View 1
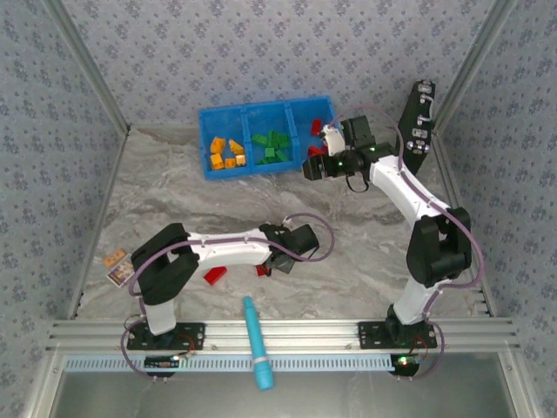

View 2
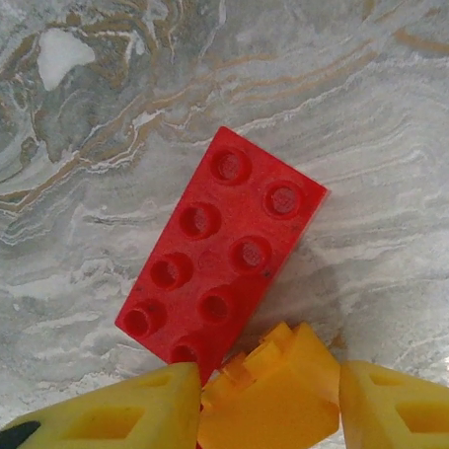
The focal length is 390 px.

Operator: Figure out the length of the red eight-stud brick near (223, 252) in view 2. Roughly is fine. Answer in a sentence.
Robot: Lengthwise, the red eight-stud brick near (223, 252) in view 2 comes in at around 62 millimetres.
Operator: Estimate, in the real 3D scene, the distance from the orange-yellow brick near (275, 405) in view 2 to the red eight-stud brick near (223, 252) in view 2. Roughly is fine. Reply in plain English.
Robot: Straight-line distance, the orange-yellow brick near (275, 405) in view 2 to the red eight-stud brick near (223, 252) in view 2: 41 millimetres.
